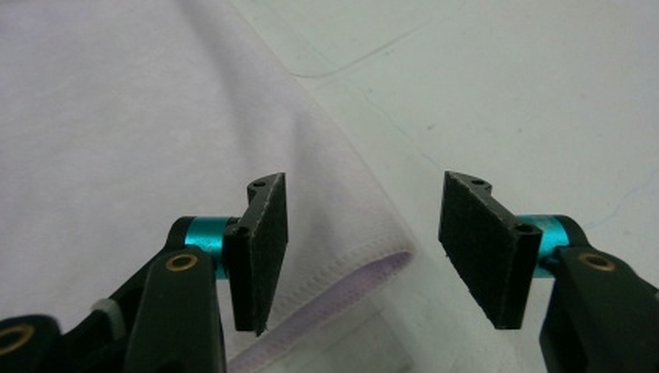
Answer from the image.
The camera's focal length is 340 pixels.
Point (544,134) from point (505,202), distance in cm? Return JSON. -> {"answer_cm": 4.2}
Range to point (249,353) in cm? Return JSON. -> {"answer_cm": 9.9}
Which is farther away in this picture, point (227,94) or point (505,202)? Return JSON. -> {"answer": "point (227,94)"}
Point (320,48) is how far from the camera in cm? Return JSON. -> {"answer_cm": 19.4}
